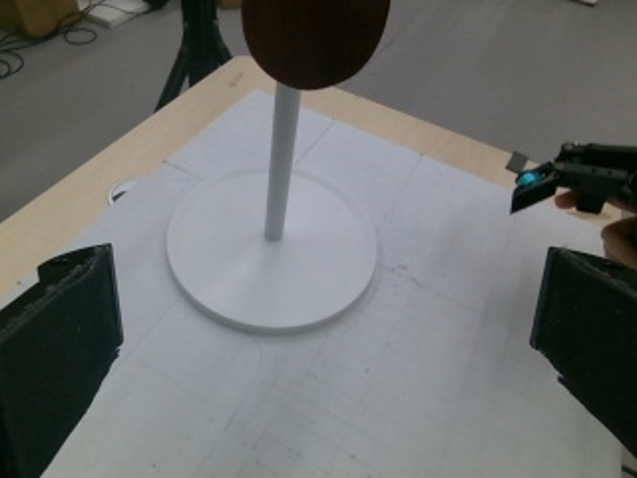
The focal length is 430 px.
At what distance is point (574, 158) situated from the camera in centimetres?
37.4

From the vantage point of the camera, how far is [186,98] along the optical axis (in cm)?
60.9

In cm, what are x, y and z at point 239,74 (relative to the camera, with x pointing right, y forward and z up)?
(-12.4, 66.8, 25.7)

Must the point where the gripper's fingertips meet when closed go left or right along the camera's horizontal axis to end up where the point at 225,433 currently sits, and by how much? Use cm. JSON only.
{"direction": "left", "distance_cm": 6.9}

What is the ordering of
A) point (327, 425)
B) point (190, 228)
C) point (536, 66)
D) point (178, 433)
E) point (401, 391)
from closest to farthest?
point (178, 433) < point (327, 425) < point (401, 391) < point (190, 228) < point (536, 66)

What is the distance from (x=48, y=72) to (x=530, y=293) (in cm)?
187.7

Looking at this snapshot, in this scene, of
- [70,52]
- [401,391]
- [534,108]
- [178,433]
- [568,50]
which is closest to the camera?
[178,433]

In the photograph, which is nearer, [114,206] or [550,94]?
[114,206]

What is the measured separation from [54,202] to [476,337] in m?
0.46

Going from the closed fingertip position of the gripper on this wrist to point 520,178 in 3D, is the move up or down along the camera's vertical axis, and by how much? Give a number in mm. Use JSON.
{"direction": "up", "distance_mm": 59}

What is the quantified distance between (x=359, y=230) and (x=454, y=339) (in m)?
0.14

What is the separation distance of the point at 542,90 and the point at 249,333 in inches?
84.54

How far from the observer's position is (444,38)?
227.1cm

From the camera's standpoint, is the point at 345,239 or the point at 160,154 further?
the point at 160,154

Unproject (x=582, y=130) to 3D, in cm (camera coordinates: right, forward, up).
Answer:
(109.7, 189.3, 45.4)

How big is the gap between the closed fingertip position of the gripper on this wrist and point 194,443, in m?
0.26

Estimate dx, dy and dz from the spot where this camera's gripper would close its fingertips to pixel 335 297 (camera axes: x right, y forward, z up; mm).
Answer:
(14, 280, -46)

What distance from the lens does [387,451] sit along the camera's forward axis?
0.33 m

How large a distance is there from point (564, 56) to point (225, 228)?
251.1cm

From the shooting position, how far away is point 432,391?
364mm

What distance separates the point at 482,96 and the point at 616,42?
1.17 m

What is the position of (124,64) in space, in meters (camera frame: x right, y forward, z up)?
(-0.808, 1.728, 0.725)

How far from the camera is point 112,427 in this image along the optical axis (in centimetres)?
30.5

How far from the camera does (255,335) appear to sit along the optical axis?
370 millimetres

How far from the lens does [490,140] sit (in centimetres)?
174.9

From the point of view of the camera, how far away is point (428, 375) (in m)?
0.37

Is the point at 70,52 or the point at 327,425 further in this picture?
the point at 70,52
